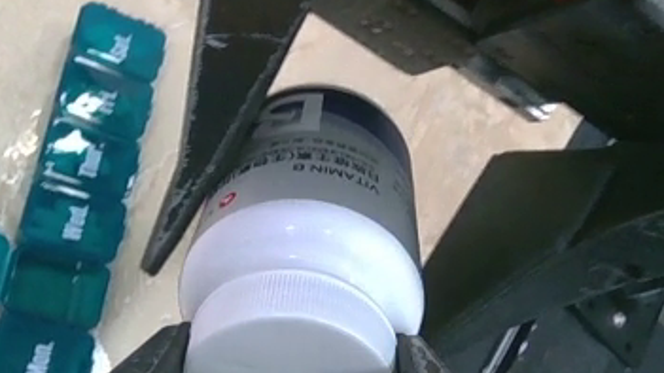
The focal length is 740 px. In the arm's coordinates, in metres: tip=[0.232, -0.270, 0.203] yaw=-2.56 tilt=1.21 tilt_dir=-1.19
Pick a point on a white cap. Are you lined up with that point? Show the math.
White cap: at (288, 370)
Spot straight below the gripper: (291, 341)
Gap right in the picture ≈ -0.009 m
Gap up in the picture ≈ -0.008 m
Picture right, in the arm's axes = (cos(yaw), sin(yaw)) = (cos(-2.56), sin(-2.56)) = (-0.836, -0.549)
Picture up, in the arm's axes = (-sin(yaw), cos(yaw)) = (0.549, -0.836)
Move = gap right × picture right + gap up × picture up = -0.009 × (-0.836, -0.549) + (-0.008) × (0.549, -0.836) = (0.003, 0.012) m
New position = tip + move = (0.232, -0.270) + (0.003, 0.012) = (0.235, -0.258) m
Length of the move = √(0.003² + 0.012²) = 0.012 m
Lined up (within 0.02 m)? 0.012 < 0.02, so yes
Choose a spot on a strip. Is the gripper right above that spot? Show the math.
Strip: at (70, 224)
Spot straight below the gripper: (291, 341)
Gap right in the picture ≈ -0.017 m
Gap up in the picture ≈ 0.069 m
Picture right, in the arm's axes = (cos(yaw), sin(yaw)) = (cos(-2.56), sin(-2.56)) = (-0.836, -0.549)
Picture up, in the arm's axes = (-sin(yaw), cos(yaw)) = (0.549, -0.836)
Move = gap right × picture right + gap up × picture up = -0.017 × (-0.836, -0.549) + 0.069 × (0.549, -0.836) = (0.052, -0.048) m
New position = tip + move = (0.232, -0.270) + (0.052, -0.048) = (0.284, -0.318) m
Length of the move = √(0.052² + (-0.048)²) = 0.071 m
Lined up (within 0.02 m)? 0.071 ≥ 0.02, so no
